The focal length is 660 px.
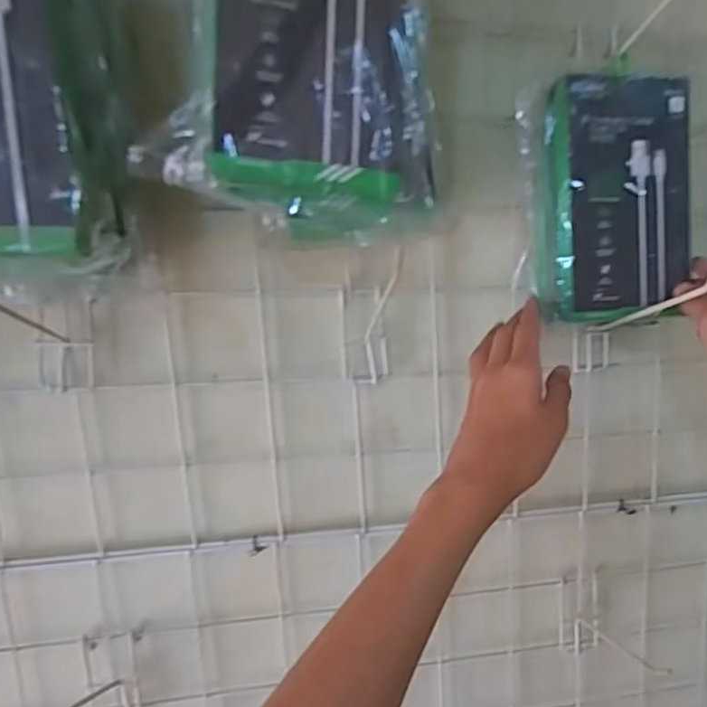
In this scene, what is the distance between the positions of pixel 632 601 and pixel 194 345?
0.41m

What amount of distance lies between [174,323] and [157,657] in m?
0.25

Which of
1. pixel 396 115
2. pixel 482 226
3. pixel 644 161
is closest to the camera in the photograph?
pixel 396 115

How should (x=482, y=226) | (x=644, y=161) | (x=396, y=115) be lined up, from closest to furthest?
(x=396, y=115), (x=644, y=161), (x=482, y=226)

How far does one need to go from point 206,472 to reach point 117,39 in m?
0.27

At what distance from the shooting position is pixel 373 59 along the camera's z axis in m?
0.34

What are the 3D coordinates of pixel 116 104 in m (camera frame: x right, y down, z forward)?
(-0.119, -0.128, 0.387)

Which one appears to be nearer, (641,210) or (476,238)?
(641,210)

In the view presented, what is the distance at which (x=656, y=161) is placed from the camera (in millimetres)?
423

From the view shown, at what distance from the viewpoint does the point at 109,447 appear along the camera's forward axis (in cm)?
48.2

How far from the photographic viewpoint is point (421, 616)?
0.30 meters

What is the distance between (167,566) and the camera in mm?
499

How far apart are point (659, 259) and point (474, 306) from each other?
13.6cm

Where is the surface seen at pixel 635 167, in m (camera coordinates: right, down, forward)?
(0.187, -0.122, 0.423)

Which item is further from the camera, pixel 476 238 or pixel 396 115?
pixel 476 238

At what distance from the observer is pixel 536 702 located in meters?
0.53

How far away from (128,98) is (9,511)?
11.14 inches

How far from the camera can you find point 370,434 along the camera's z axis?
49.9 cm

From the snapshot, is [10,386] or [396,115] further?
[10,386]

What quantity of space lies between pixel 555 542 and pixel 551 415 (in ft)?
0.66

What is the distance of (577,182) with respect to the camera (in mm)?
420

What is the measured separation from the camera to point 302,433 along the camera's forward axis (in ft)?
1.61

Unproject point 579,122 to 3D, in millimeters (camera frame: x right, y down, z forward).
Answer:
(147, -147, 420)
